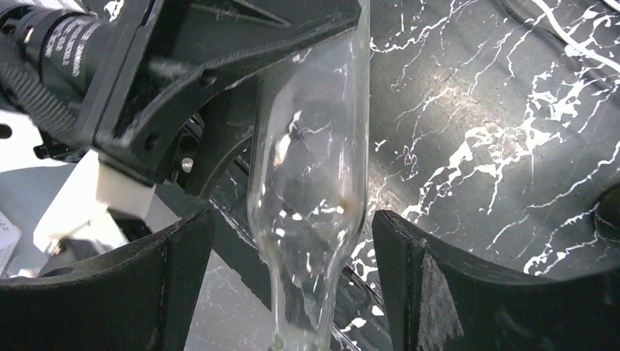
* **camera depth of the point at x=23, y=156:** 0.29 metres
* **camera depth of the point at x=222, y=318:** 0.46 metres
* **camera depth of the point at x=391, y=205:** 0.36 metres
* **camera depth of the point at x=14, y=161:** 0.29 metres
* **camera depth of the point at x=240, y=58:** 0.13 metres
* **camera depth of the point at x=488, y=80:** 0.31 metres
